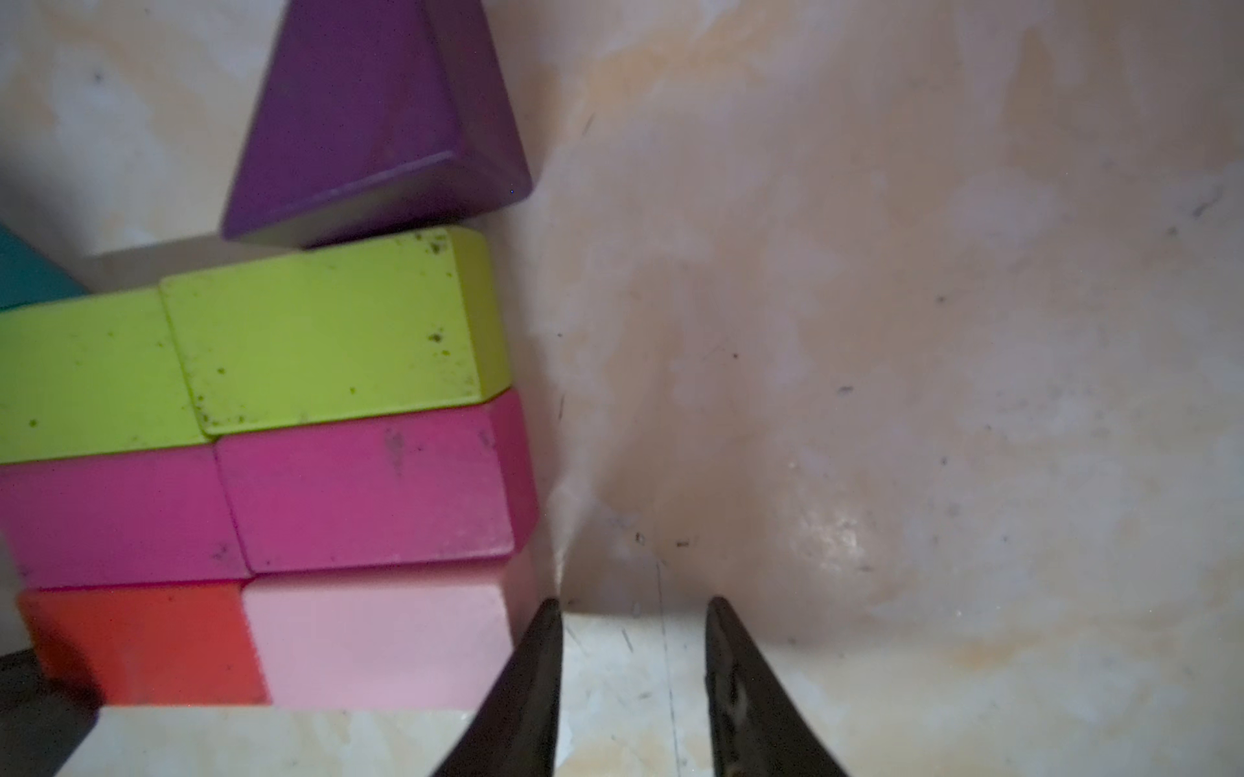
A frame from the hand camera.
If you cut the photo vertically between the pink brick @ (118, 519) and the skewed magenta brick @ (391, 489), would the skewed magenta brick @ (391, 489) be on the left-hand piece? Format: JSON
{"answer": "no"}

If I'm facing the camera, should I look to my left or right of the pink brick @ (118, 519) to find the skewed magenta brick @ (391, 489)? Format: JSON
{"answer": "left"}

